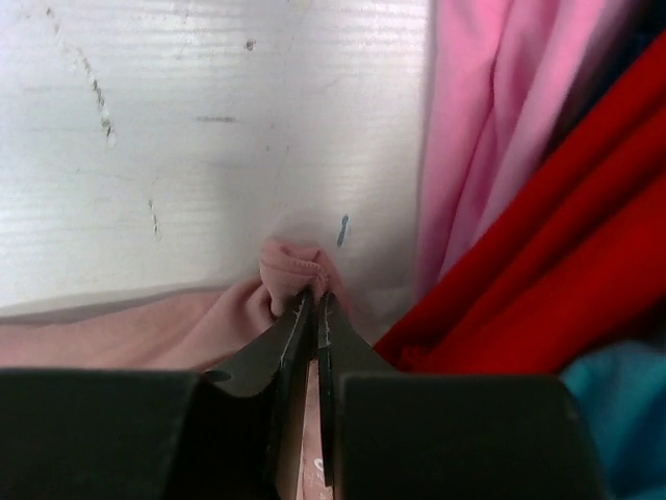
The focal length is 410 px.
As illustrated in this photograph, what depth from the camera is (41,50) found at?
0.105m

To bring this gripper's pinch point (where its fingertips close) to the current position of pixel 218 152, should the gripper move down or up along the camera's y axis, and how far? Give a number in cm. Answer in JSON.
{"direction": "up", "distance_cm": 4.8}

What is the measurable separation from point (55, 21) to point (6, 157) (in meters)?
0.042

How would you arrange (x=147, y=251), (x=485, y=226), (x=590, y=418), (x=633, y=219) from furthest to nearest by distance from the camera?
(x=147, y=251), (x=485, y=226), (x=590, y=418), (x=633, y=219)

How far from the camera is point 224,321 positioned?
0.146 m

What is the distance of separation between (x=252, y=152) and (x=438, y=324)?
0.076m

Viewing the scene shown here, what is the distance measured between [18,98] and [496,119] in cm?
13.3

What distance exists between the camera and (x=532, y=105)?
0.097m

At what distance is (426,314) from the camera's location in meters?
0.122

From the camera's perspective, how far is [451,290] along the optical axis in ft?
0.377

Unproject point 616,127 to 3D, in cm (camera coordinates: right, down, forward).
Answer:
(5.8, -2.6, 8.2)

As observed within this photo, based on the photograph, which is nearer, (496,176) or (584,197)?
(584,197)

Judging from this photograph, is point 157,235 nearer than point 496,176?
No

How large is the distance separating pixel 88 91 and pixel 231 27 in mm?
43

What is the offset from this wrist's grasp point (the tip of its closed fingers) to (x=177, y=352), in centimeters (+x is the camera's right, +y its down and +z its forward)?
(-5.2, 2.0, 0.3)

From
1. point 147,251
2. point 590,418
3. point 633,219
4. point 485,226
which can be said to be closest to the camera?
point 633,219

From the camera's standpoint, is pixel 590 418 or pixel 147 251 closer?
pixel 590 418

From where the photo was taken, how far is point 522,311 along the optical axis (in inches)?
3.57

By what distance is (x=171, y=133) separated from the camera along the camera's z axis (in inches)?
4.72

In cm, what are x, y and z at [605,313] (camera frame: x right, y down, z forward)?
(5.9, 1.2, 8.8)

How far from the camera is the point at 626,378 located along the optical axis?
0.092 m

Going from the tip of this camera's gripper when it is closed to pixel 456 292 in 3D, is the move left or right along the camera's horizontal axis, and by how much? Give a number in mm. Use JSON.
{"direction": "right", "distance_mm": 40}

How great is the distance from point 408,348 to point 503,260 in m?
0.042

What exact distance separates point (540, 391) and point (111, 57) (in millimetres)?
125

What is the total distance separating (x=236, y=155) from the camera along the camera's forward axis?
126 millimetres

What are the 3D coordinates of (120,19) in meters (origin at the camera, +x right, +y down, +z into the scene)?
(-0.055, -0.061, 0.104)

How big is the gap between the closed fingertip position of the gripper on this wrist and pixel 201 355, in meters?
0.048
